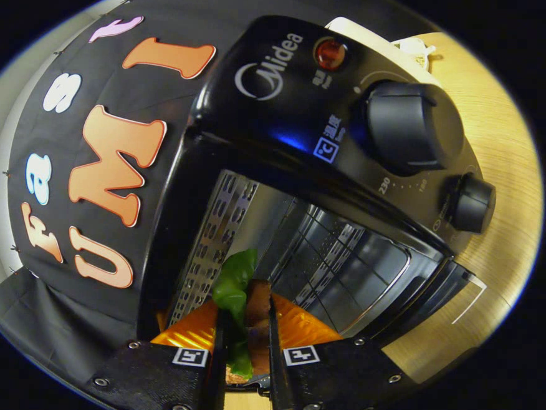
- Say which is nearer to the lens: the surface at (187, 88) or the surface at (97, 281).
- The surface at (187, 88).
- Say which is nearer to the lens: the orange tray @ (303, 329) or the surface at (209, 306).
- The orange tray @ (303, 329).
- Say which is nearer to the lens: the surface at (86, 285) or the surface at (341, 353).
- The surface at (341, 353).
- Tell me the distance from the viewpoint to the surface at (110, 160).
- 17.4 in.
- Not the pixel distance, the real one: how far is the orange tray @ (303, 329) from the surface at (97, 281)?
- 36.8 in.
